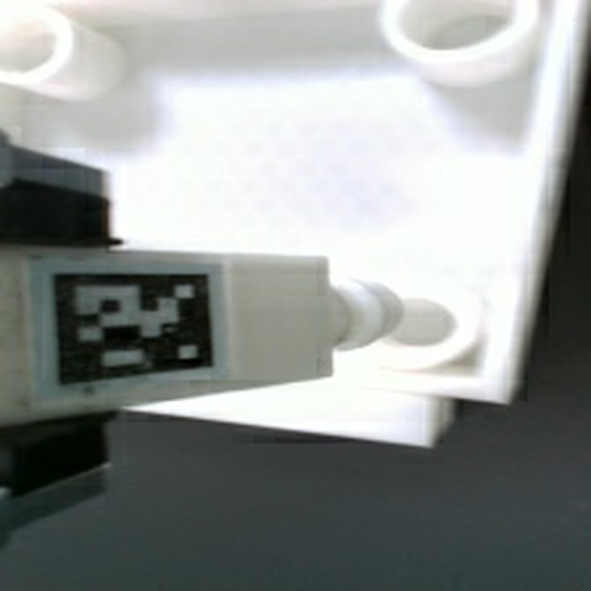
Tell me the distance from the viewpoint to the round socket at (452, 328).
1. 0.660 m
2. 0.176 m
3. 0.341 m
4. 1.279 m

2

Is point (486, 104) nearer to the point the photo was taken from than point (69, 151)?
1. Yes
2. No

1

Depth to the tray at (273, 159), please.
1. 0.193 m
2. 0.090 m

1

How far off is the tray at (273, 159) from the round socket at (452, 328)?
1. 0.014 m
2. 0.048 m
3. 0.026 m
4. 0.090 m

4

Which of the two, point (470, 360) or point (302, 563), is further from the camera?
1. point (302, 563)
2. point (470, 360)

1

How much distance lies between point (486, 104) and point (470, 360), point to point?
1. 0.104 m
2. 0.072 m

1

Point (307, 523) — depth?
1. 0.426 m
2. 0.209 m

2

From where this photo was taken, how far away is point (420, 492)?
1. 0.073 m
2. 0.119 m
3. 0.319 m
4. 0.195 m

4

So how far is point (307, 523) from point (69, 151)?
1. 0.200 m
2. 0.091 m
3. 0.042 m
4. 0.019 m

1

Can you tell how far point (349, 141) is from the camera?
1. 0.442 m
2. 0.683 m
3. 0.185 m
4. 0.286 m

3

